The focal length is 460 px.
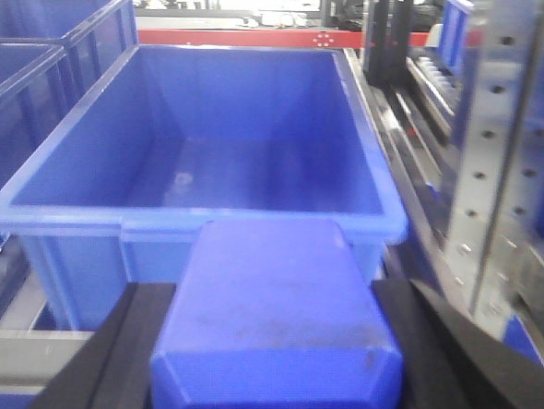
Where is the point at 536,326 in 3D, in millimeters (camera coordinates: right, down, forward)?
(309, 142, 542)

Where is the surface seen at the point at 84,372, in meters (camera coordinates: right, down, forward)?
(-0.035, 0.031, 0.086)

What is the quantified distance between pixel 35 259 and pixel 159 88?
1.492 ft

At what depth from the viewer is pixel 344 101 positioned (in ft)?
2.00

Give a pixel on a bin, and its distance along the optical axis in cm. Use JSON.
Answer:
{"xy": [72, 215], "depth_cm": 38.6}

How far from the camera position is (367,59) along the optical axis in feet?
3.62

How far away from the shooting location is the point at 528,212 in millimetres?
514

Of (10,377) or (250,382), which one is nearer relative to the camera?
(250,382)

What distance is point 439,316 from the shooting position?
0.10 metres

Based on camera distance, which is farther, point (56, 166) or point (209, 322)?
point (56, 166)

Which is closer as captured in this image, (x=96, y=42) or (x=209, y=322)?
(x=209, y=322)

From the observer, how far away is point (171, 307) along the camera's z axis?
0.09 meters

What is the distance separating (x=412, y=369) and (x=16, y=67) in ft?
2.74

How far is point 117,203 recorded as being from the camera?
65.8 cm

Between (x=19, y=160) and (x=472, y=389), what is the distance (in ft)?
2.33

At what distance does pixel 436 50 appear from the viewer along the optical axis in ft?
4.07

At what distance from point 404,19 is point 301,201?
2.066 ft

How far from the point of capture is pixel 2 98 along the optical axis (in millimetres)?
604
